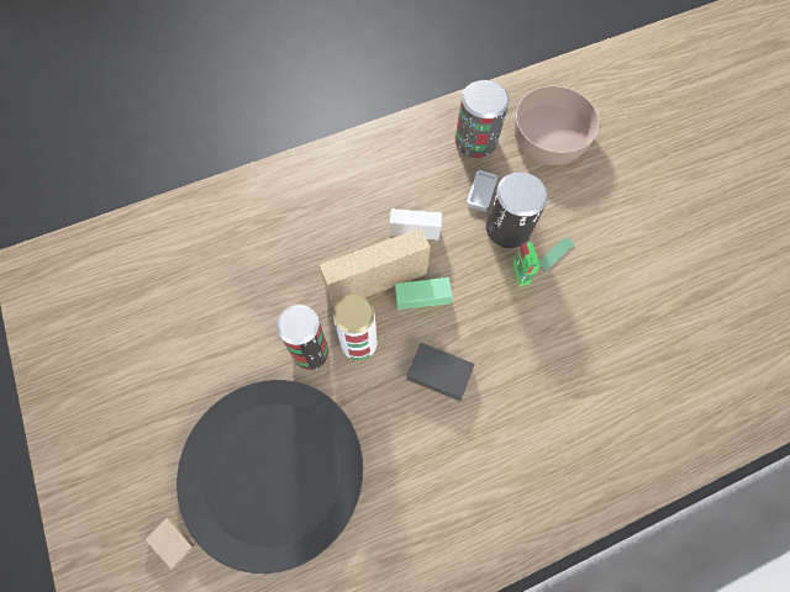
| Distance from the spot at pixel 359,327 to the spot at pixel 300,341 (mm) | 75 mm |
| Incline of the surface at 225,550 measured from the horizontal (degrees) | 26° |
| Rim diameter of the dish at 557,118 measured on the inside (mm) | 135 mm |
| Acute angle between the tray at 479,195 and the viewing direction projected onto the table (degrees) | 18° |
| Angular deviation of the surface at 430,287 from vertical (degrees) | 90° |
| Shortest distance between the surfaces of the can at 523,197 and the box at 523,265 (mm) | 23 mm |
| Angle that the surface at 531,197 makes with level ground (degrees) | 0° |
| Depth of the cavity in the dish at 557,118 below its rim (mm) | 40 mm |
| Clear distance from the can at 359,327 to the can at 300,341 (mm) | 19 mm |
